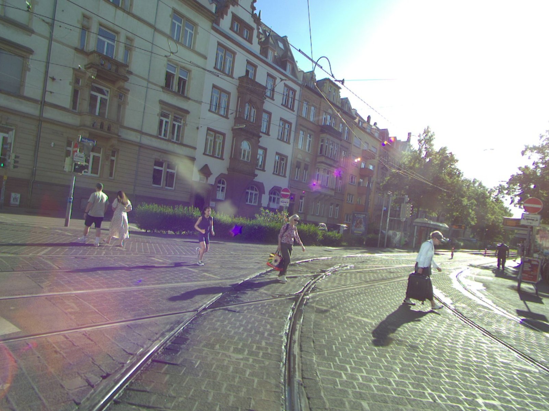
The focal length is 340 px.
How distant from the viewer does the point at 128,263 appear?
8.62m

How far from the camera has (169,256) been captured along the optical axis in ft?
34.5

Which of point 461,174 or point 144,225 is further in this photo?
point 461,174

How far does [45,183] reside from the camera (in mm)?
20955

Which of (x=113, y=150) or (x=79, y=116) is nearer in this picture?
(x=79, y=116)

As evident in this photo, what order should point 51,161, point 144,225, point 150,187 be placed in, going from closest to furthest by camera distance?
1. point 144,225
2. point 51,161
3. point 150,187

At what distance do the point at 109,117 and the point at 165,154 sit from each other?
16.9 ft

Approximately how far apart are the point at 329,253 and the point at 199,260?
1187cm

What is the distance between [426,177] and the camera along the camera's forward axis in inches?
1889

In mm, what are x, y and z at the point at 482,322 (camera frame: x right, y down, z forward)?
(4546, 2462, 7465)

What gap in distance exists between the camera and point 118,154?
24.5m

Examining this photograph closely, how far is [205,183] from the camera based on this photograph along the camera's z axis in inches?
1228

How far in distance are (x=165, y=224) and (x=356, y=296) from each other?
1122cm

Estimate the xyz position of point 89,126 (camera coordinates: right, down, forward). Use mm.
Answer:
(-12090, -4979, 21922)

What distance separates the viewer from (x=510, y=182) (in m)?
33.1

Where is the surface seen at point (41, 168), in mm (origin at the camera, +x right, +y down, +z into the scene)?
(-14579, -2213, 20787)

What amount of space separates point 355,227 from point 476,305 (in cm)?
1812

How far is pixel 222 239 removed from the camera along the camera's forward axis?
17776mm

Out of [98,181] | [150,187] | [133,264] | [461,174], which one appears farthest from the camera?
[461,174]

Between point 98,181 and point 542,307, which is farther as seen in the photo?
point 98,181

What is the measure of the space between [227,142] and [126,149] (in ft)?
33.8

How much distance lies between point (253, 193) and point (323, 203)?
1382 cm

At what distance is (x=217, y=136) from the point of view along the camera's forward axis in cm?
3239
